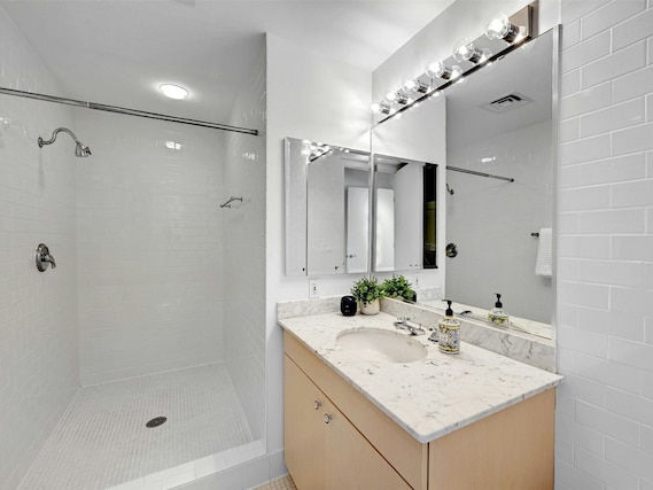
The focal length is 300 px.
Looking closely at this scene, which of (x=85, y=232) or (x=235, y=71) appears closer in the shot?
(x=235, y=71)

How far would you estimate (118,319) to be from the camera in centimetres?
281

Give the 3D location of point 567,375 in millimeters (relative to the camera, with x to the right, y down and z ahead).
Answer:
(823, 446, 1003)

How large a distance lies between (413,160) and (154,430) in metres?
2.48

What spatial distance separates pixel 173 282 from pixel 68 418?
48.8 inches

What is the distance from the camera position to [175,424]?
2.17m

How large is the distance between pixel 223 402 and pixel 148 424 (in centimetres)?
52

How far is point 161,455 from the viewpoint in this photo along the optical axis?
1855 millimetres

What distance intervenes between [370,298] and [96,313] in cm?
252

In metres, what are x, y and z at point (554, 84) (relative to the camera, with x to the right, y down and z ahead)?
(0.80, -0.56, 1.03)

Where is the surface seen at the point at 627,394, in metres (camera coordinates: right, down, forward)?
(0.90, 0.44, 0.87)

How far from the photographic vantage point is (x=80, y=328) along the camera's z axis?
106 inches

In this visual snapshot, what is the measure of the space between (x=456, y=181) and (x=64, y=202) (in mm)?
2833

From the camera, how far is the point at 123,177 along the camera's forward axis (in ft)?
9.18

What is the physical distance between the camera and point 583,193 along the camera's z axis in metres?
0.96

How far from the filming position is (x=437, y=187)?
1595 mm

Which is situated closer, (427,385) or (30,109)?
(427,385)

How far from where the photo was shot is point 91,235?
8.85 feet

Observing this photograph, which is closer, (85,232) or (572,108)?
(572,108)

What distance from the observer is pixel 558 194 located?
1031 mm

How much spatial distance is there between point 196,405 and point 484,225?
2.46 m

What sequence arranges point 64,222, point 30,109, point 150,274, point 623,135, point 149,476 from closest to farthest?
point 623,135, point 149,476, point 30,109, point 64,222, point 150,274

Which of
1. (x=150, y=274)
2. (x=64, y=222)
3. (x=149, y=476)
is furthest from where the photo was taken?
(x=150, y=274)
